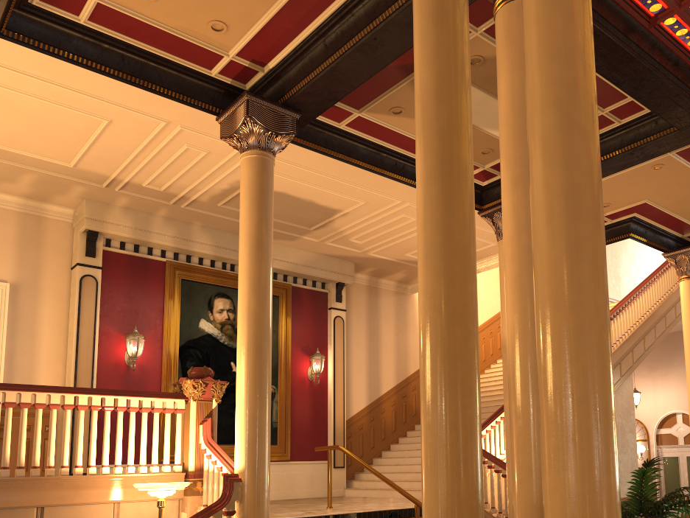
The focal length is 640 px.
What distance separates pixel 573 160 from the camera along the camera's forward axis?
10.3ft

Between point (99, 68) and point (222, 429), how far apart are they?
6524 millimetres

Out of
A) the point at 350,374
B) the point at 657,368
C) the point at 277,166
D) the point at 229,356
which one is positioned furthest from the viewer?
the point at 657,368

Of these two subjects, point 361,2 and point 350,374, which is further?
point 350,374

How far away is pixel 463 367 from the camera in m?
3.50

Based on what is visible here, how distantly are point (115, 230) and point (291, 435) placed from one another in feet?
15.7

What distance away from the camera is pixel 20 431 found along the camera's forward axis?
20.2 feet

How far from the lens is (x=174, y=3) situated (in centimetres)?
626

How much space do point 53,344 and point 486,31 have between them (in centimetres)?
769

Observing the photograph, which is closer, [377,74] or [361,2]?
[361,2]

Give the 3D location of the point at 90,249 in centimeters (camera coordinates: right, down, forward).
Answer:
(-401, -11, 1058)

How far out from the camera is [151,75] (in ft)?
22.9

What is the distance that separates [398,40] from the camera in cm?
618

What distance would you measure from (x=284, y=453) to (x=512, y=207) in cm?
863

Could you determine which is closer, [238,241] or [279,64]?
[279,64]

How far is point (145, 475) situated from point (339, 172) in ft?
16.5

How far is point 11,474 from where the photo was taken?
364 inches

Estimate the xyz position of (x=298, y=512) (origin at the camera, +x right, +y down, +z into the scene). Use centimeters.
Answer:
(-59, 332, 807)

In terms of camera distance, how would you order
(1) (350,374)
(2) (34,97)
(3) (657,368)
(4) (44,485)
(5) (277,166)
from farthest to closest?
(3) (657,368) > (1) (350,374) > (5) (277,166) > (2) (34,97) > (4) (44,485)

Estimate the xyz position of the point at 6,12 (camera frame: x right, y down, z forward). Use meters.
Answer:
(-2.84, -2.00, 6.01)

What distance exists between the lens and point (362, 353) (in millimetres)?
13867

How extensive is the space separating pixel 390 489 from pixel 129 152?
701 cm

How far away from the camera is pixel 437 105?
13.1ft
